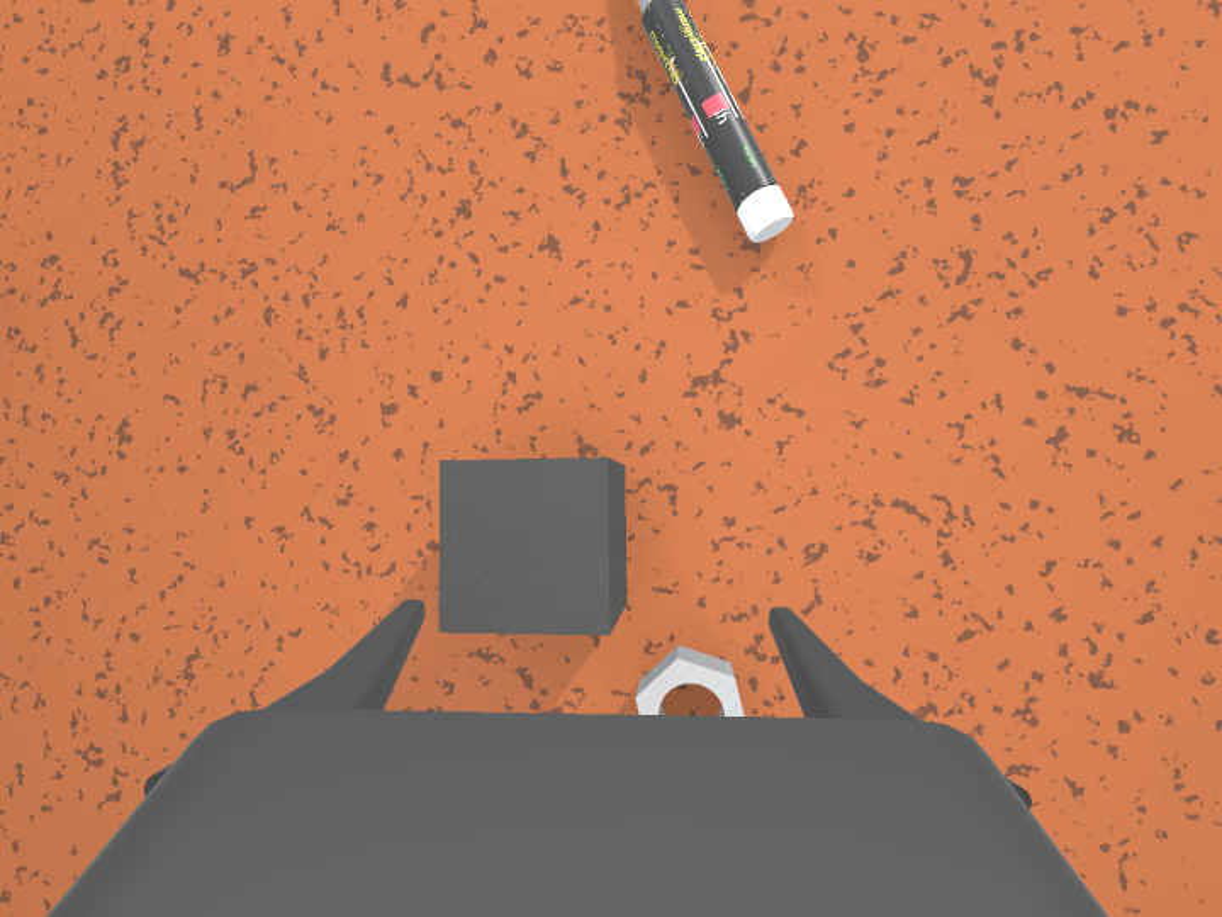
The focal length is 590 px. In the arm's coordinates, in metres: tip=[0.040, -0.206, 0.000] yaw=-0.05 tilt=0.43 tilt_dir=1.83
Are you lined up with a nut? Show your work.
Nut: at (683, 671)
Spot straight below the gripper: (631, 566)
Offset right in the picture: about 0.019 m
Offset up in the picture: about -0.030 m
Picture right, in the arm's axes = (cos(yaw), sin(yaw)) = (cos(-0.05), sin(-0.05)) = (0.999, -0.050)
Picture up, in the arm's axes = (-sin(yaw), cos(yaw)) = (0.050, 0.999)
Move = offset right * picture right + offset up * picture up = 0.019 * (0.999, -0.050) + (-0.030) * (0.050, 0.999) = (0.017, -0.031) m
Target = tip + move = (0.040, -0.206) + (0.017, -0.031) = (0.057, -0.237) m
Distance to move = sqrt(0.017^2 + (-0.031)^2) = 0.035 m
Lined up (within 0.02 m)? 0.035 >= 0.02, so no
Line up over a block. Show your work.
Block: at (532, 545)
Spot straight below the gripper: (631, 566)
Offset right in the picture: about -0.024 m
Offset up in the picture: about 0.011 m
Picture right, in the arm's axes = (cos(yaw), sin(yaw)) = (cos(-0.05), sin(-0.05)) = (0.999, -0.050)
Picture up, in the arm's axes = (-sin(yaw), cos(yaw)) = (0.050, 0.999)
Move = offset right * picture right + offset up * picture up = -0.024 * (0.999, -0.050) + 0.011 * (0.050, 0.999) = (-0.023, 0.012) m
Target = tip + move = (0.040, -0.206) + (-0.023, 0.012) = (0.017, -0.194) m
Distance to move = sqrt((-0.023)^2 + 0.012^2) = 0.026 m
Already lined up (within 0.02 m)? 0.026 >= 0.02, so no
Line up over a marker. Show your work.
Marker: at (717, 119)
Spot straight below the gripper: (631, 566)
Offset right in the picture: about 0.026 m
Offset up in the picture: about 0.152 m
Picture right, in the arm's axes = (cos(yaw), sin(yaw)) = (cos(-0.05), sin(-0.05)) = (0.999, -0.050)
Picture up, in the arm's axes = (-sin(yaw), cos(yaw)) = (0.050, 0.999)
Move = offset right * picture right + offset up * picture up = 0.026 * (0.999, -0.050) + 0.152 * (0.050, 0.999) = (0.034, 0.151) m
Target = tip + move = (0.040, -0.206) + (0.034, 0.151) = (0.074, -0.055) m
Distance to move = sqrt(0.034^2 + 0.151^2) = 0.155 m
Already lined up (within 0.02 m)? 0.155 >= 0.02, so no
